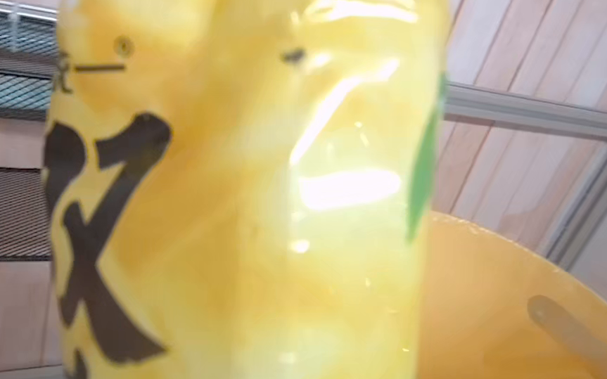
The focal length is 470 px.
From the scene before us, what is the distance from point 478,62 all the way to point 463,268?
273 millimetres

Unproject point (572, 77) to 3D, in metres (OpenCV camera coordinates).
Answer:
(0.377, -0.154, 0.722)

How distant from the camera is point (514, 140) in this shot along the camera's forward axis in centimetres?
74.8

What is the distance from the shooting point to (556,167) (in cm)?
82.5

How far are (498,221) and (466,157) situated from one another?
16.8 cm

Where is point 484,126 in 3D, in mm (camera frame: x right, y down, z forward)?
(251, -86, 706)

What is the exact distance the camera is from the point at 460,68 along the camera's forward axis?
2.062 feet

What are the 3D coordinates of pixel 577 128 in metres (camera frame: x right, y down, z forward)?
(0.378, -0.085, 0.719)

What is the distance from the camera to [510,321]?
1.618ft

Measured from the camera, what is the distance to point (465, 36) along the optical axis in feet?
1.983

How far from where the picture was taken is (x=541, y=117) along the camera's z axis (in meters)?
0.677

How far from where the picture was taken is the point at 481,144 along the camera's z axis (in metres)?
0.722

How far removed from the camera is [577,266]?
0.929 m

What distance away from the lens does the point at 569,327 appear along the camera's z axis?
46.2 centimetres

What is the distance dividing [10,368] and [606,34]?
87.1cm
